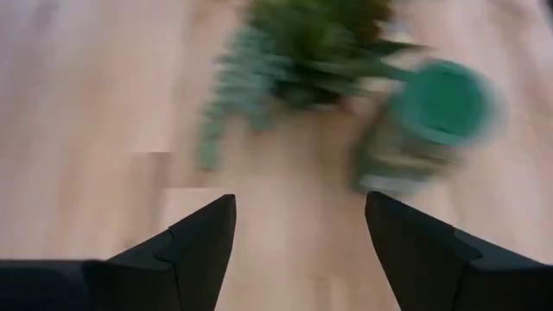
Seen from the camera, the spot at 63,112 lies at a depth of 248 mm.
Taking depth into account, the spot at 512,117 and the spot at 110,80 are 361 mm apart.
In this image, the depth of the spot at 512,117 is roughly 237 mm.
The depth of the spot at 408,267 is 78 mm.
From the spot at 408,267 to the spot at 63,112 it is 294 mm.
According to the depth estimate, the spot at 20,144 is 237 mm from the camera.
